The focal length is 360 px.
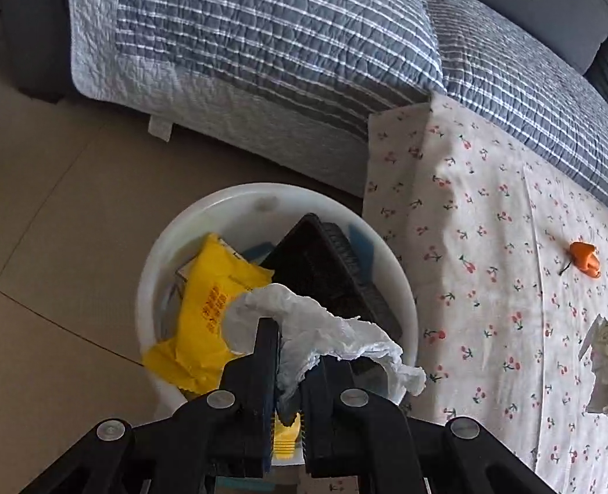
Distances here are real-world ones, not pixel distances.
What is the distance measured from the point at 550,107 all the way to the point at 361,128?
29.9 centimetres

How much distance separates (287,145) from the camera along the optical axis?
51.3 cm

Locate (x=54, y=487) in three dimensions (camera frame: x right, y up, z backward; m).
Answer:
(-0.047, -0.047, -0.044)

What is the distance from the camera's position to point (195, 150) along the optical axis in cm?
62.4

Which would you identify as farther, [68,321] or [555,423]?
[68,321]

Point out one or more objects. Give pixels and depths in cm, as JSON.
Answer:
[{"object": "crumpled white tissue", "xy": [329, 340], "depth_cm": 10.6}, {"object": "grey striped quilt", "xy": [271, 19], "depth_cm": 35.9}, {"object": "black tray", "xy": [322, 264], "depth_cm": 24.1}, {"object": "white trash bin", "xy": [206, 206], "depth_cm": 22.1}]

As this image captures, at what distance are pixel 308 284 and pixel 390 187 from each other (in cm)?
18.9

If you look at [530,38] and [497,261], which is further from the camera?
[530,38]

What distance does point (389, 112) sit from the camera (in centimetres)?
41.0

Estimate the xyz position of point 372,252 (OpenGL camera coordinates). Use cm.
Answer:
(5.1, -0.4, -26.1)

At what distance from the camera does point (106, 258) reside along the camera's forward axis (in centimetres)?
48.2

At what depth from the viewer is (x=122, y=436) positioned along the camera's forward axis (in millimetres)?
61

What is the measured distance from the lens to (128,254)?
0.499m

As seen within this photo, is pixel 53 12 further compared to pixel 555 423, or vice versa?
pixel 53 12

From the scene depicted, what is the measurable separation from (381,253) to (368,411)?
0.192 meters

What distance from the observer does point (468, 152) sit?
1.113ft

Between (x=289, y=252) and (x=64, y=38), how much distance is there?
21.06 inches

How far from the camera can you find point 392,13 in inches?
14.16
